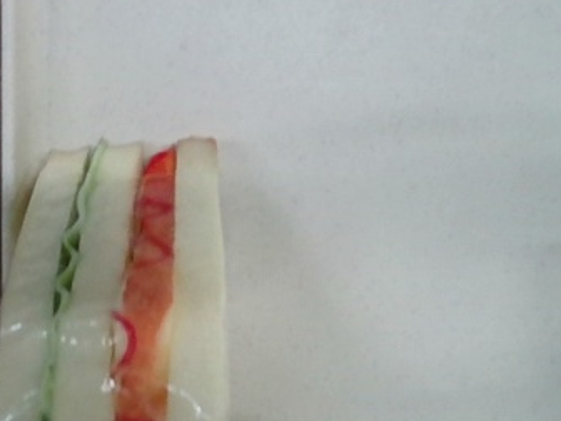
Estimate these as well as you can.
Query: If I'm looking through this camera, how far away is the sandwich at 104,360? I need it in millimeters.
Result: 120mm
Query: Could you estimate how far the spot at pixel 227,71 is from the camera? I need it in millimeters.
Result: 188mm
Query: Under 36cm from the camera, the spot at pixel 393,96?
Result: Yes
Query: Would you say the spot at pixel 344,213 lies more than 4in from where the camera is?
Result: Yes
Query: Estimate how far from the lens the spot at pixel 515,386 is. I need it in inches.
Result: 8.2in
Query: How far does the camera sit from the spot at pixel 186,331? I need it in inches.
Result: 5.0in
